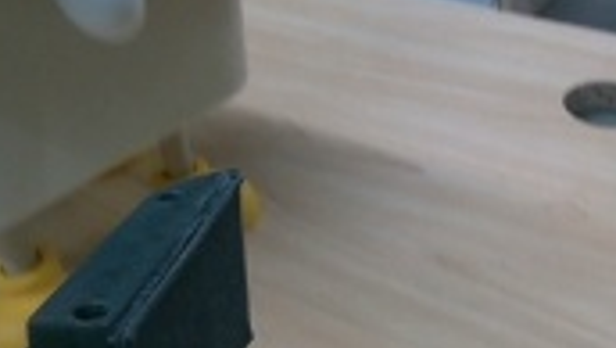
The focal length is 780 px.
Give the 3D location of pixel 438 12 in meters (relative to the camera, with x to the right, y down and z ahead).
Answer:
(0.091, -0.111, 0.528)

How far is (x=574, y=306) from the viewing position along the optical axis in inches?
11.83

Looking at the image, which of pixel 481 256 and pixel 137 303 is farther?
pixel 481 256

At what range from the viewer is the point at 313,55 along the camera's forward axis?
1.619ft

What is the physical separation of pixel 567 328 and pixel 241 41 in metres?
0.17

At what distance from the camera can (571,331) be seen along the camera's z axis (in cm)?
29.0

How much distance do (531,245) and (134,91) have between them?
0.17 metres

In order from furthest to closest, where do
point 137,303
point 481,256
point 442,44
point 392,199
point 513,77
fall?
point 442,44 > point 513,77 > point 392,199 > point 481,256 > point 137,303

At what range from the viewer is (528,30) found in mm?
494

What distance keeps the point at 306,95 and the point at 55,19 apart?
0.22 m

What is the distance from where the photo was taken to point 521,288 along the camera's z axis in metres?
0.31

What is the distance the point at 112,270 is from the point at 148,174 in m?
0.31

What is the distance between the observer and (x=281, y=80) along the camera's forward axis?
472 mm

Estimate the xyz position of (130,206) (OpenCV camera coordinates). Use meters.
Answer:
(-0.082, 0.015, 0.390)

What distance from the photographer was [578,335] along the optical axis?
0.946ft

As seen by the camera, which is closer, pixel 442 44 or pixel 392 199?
pixel 392 199

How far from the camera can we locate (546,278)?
0.31 metres
